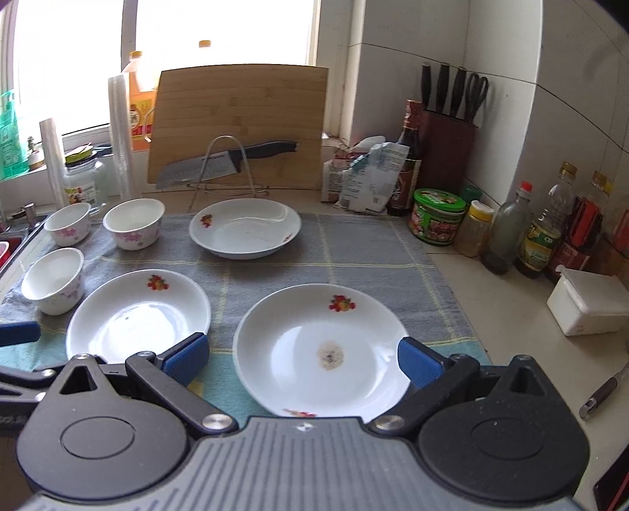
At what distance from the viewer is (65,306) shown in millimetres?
294

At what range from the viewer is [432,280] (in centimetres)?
41.9

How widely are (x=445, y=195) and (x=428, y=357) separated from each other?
50.2 cm

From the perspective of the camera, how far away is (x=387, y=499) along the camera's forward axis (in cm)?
3.5

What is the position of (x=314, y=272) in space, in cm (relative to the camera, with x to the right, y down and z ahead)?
(1.3, 0.5, 41.9)

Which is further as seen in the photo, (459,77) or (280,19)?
(280,19)

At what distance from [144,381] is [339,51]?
2.426 feet

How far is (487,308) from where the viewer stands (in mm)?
380

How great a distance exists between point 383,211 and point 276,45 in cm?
51.0

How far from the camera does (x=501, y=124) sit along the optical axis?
1.342ft

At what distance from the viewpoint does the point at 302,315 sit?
0.335m

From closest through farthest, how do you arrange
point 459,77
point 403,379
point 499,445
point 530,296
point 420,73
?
point 499,445 < point 403,379 < point 530,296 < point 459,77 < point 420,73

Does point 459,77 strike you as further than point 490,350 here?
Yes

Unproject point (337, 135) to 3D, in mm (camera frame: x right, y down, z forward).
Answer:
(83, -344, 691)

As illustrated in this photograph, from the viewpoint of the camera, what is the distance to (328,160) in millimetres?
598

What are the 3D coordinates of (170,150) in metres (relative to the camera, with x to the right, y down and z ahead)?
(-0.271, -0.239, 0.508)

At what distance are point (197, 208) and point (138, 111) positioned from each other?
280 mm

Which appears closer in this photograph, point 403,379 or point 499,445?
point 499,445

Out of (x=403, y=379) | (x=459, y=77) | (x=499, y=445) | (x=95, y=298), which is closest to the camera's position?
(x=499, y=445)

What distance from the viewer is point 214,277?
39.5 centimetres

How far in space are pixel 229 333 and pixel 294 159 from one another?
0.350 metres

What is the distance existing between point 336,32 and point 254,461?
763 millimetres

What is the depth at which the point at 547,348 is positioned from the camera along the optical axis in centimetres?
31.9
